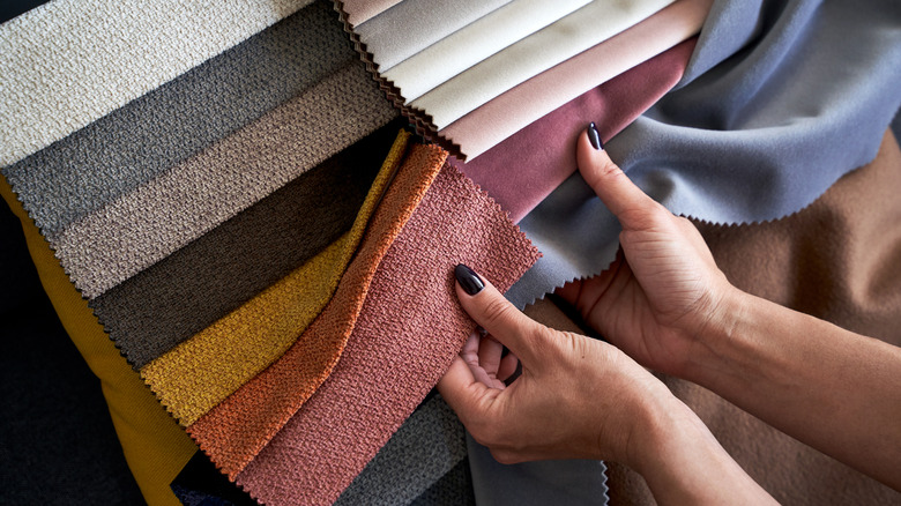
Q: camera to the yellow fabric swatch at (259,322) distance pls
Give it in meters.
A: Roughly 0.442 meters from the viewpoint.
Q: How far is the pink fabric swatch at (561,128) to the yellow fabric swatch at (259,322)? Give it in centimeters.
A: Roughly 20.6 centimeters in a straight line.
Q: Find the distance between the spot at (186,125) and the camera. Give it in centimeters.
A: The depth is 42.2 centimeters.
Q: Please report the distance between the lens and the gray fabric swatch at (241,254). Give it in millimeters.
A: Around 440 millimeters.
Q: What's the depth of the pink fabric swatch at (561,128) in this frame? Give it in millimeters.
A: 471 millimeters from the camera.
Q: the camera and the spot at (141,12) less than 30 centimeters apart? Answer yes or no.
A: No.
